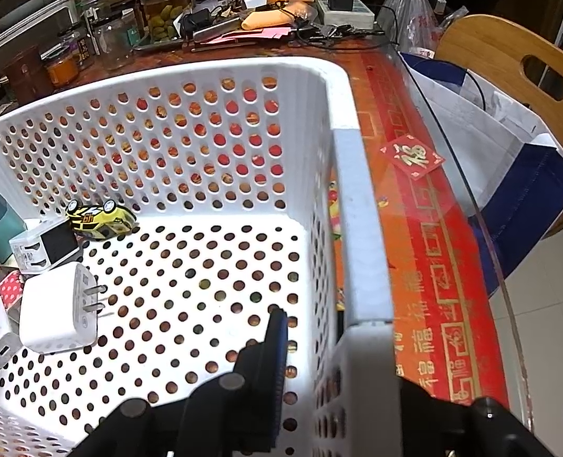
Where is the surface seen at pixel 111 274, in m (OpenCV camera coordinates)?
(-0.128, 0.033, 0.217)

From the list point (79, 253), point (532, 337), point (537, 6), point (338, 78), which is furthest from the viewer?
point (537, 6)

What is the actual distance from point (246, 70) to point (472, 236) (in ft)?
0.693

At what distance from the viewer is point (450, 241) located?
23.1cm

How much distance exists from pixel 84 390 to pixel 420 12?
33.50 inches

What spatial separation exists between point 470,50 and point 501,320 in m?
0.506

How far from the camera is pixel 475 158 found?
0.387 meters

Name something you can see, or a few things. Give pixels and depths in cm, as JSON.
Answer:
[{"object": "black-faced white charger", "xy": [44, 251], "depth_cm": 19.0}, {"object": "power strip", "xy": [361, 17], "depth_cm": 49.6}, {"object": "white perforated basket", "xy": [352, 190], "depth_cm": 9.2}, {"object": "wooden chair", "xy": [551, 96], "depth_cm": 36.9}, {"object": "yellow toy car", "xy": [100, 216], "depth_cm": 21.8}]

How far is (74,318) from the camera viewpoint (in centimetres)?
17.1

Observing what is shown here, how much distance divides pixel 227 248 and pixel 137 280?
0.229 ft

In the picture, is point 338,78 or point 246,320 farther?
point 246,320

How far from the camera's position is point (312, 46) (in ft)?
1.522

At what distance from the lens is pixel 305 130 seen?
17.7cm

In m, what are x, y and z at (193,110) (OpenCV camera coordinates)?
(-0.054, -0.071, 0.183)

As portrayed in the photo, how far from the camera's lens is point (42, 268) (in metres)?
0.188

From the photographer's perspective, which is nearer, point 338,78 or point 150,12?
point 338,78

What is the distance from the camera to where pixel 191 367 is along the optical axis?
0.173m

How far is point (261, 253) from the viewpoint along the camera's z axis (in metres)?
0.221
